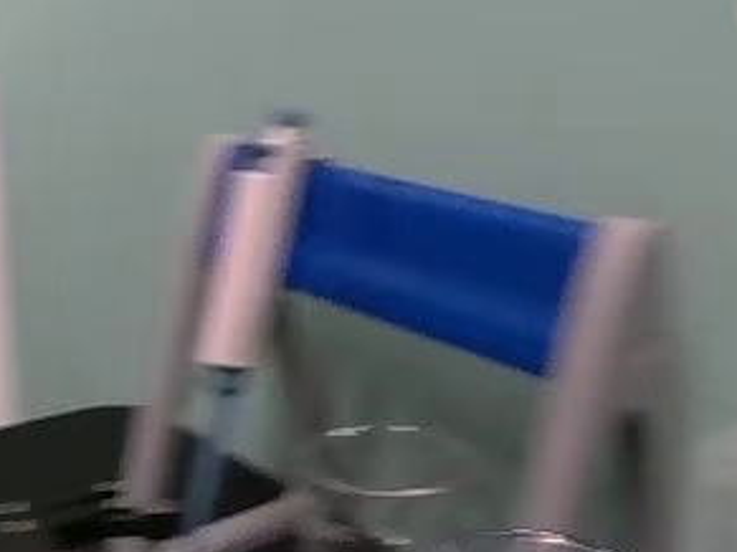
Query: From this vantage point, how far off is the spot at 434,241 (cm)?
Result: 47.0
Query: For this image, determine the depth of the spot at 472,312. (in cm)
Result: 44.9
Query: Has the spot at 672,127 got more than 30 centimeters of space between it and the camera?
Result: yes
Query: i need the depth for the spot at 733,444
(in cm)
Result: 40.2
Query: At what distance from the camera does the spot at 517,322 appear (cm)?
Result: 43.0
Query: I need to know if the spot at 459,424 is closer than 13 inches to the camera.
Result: no
